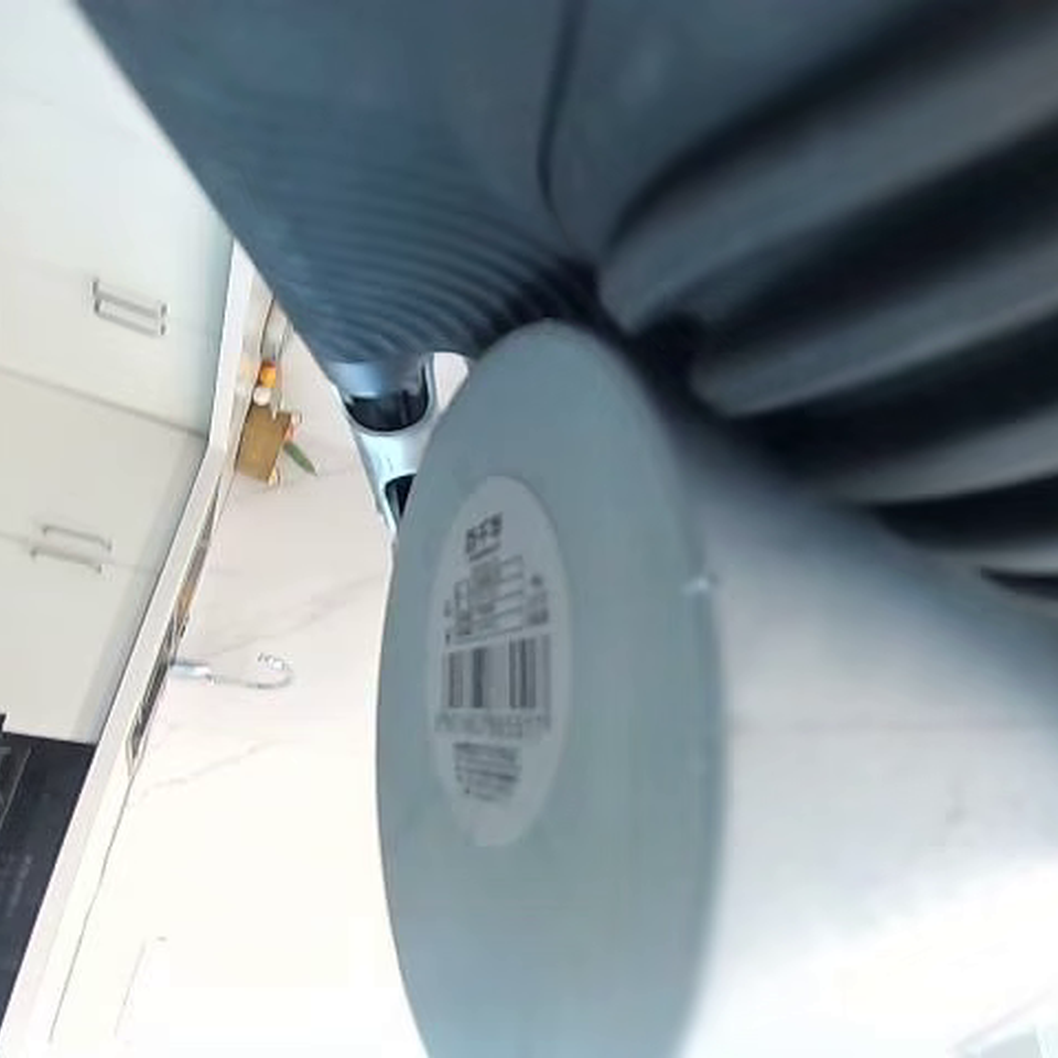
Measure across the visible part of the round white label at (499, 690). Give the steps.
Actual size ~ 4.6 cm
Endpoints: (499, 477), (499, 843)
Size in pixels = 843 - 477 = 366 px
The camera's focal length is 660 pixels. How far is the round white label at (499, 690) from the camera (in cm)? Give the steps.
Distance = focal length * actual size / size in pixels = 660 * 4.6 / 366 = 8.3 cm
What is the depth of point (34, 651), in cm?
119.0
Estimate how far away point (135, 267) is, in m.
1.209
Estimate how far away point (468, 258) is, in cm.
7.6
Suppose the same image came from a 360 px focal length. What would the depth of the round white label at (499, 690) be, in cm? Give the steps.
Distance = focal length * actual size / size in pixels = 360 * 4.6 / 366 = 4.5 cm
